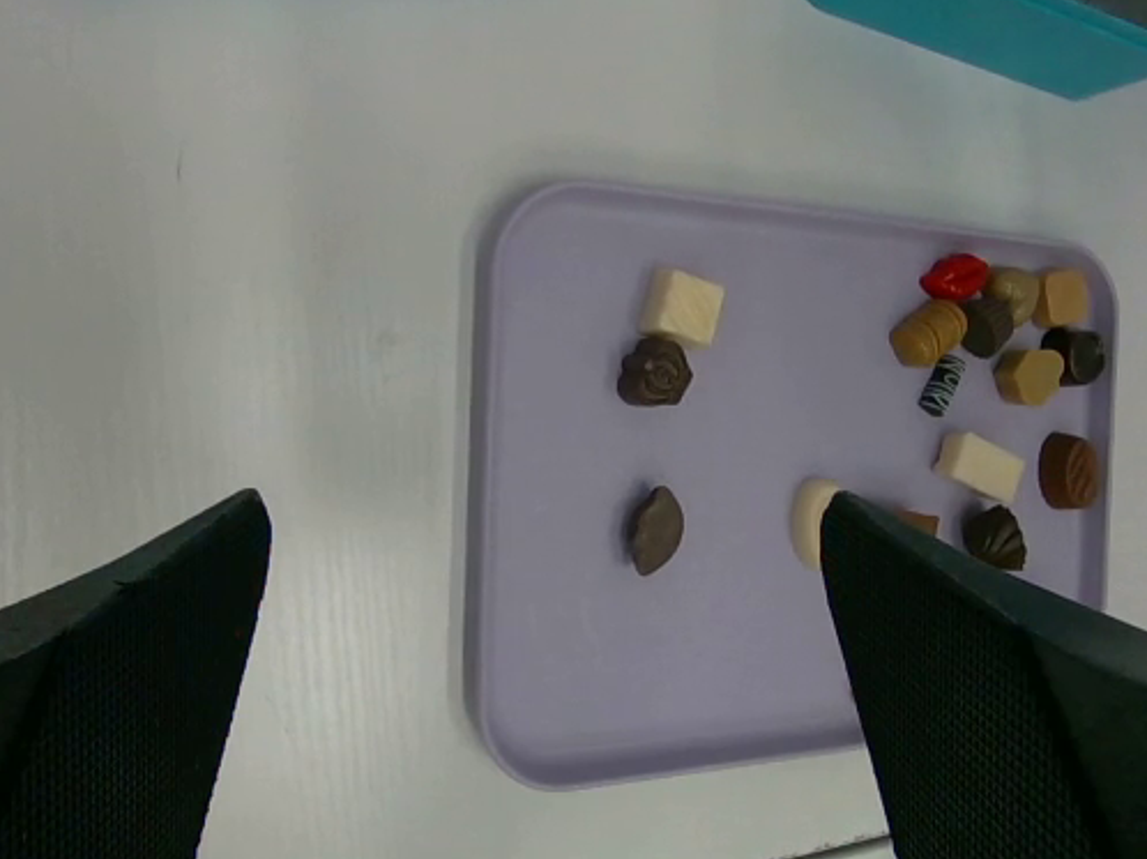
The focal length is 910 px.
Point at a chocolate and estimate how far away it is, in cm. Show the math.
Location: (657, 371)
Opposite edges: (620, 371), (692, 371)
Size in pixels = 692 − 620 = 72 px
Physical size ≈ 2.6 cm
Distance from the camera = focal length × physical size ÷ size in pixels = 910 × 2.6 ÷ 72 = 32.9 cm
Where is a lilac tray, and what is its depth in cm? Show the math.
Location: (611, 675)
Opposite edges: (782, 755), (800, 209)
Size in pixels = √((800 − 782)² + (755 − 209)²) = 546 px
Physical size ≈ 22.2 cm
Distance from the camera = focal length × physical size ÷ size in pixels = 910 × 22.2 ÷ 546 = 37.0 cm
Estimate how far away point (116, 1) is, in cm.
27.6
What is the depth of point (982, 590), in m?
0.102
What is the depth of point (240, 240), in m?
0.291
